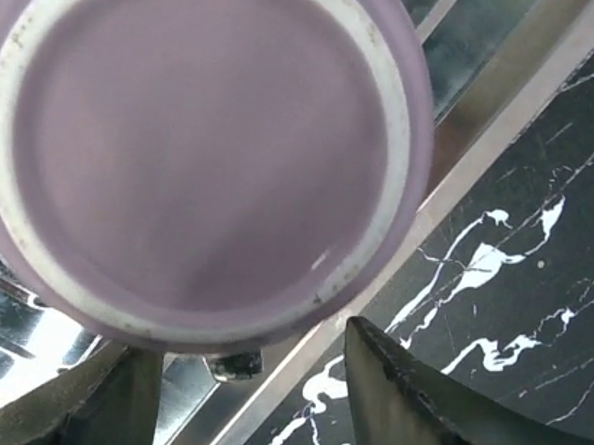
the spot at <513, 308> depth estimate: 22cm
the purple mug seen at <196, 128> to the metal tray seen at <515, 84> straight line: 13cm
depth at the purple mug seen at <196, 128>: 9cm
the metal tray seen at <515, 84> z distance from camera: 18cm
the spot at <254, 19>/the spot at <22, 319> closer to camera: The spot at <254, 19>
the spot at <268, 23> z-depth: 9cm
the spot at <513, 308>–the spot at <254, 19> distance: 17cm
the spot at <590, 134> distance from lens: 20cm
